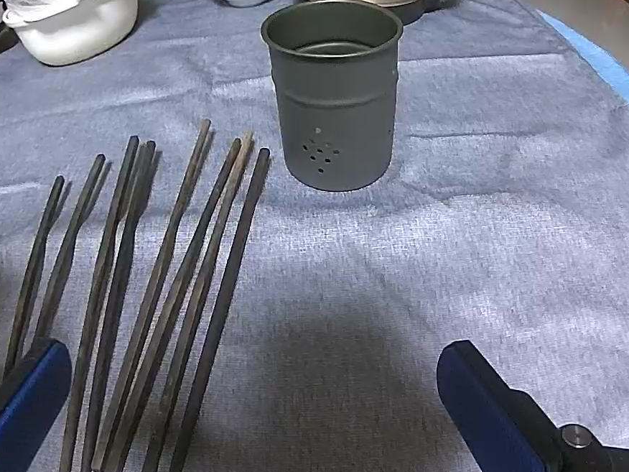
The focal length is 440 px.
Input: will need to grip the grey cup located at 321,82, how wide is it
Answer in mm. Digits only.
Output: 69
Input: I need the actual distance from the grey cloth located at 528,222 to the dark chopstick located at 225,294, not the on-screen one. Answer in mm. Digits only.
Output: 193
